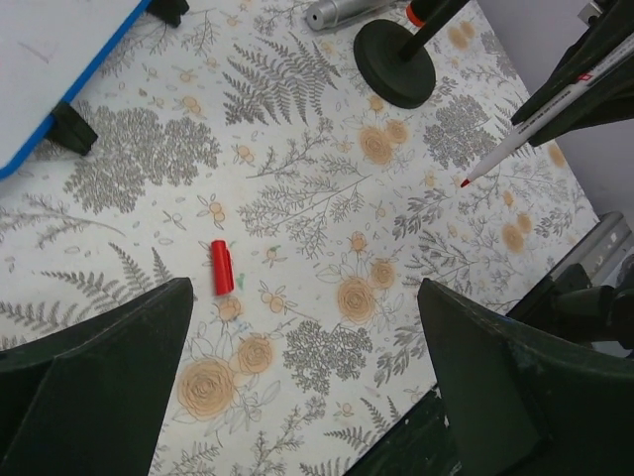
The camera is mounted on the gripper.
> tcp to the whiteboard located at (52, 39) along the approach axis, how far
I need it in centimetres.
17.6cm
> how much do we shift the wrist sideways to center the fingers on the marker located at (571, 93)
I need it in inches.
5.4in to the right
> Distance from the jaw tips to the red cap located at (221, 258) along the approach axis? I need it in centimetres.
9.5cm
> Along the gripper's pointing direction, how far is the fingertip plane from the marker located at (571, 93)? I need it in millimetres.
107mm
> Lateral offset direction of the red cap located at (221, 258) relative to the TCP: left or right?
Left
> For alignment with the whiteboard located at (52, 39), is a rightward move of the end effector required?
No
